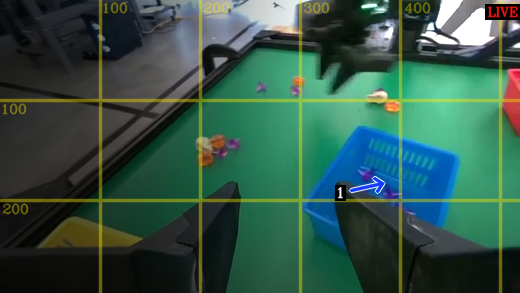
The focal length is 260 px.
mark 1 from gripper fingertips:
10.4 inches
